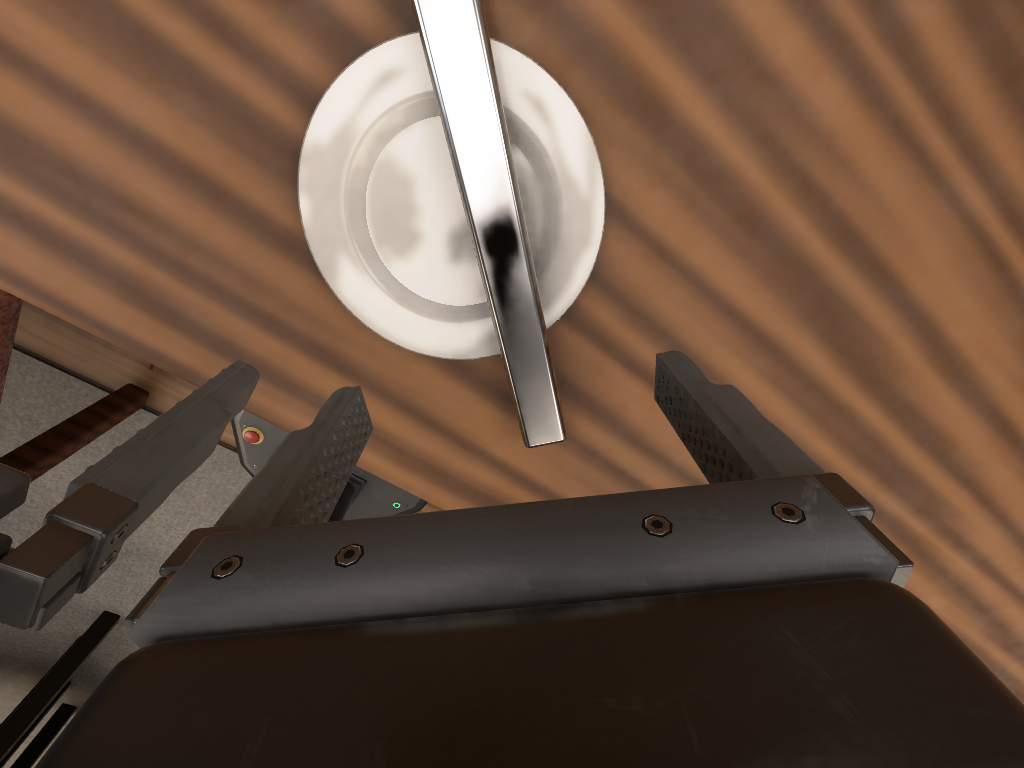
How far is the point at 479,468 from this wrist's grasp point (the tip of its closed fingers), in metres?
0.282

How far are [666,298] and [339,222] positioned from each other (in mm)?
263

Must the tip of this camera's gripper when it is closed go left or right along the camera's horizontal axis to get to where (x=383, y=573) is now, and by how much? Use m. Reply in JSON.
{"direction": "left", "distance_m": 0.019}

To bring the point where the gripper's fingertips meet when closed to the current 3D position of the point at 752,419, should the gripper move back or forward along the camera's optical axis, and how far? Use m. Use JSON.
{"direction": "back", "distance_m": 0.051}

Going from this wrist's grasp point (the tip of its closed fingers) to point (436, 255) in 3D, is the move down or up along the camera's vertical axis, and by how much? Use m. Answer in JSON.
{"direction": "up", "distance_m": 0.103}

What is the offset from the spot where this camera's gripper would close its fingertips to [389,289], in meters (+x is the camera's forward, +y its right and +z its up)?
(0.171, -0.096, 0.078)

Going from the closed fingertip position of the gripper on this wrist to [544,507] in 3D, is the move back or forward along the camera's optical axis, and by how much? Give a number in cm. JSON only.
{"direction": "back", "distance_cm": 8.9}

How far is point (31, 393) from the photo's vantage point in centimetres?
119.1

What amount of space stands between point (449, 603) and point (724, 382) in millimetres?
393

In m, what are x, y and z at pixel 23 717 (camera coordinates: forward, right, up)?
(1.312, -1.508, -1.030)

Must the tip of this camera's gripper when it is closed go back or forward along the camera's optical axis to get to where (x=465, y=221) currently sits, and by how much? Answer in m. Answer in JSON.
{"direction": "forward", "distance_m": 0.156}

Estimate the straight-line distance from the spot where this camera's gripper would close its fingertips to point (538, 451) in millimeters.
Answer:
269

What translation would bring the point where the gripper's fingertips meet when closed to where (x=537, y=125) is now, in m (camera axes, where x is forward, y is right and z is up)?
(0.121, 0.018, 0.176)

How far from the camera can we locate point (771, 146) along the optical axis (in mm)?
306

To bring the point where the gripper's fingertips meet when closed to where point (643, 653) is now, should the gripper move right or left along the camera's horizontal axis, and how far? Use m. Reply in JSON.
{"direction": "right", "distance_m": 0.017}

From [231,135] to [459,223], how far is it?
166 mm

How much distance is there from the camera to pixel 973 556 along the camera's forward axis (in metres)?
0.510

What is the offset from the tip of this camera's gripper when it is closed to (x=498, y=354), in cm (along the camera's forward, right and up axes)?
(19.3, -1.0, 2.8)

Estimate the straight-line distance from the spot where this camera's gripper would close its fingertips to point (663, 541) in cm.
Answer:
10.4

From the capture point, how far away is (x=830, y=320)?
368 millimetres
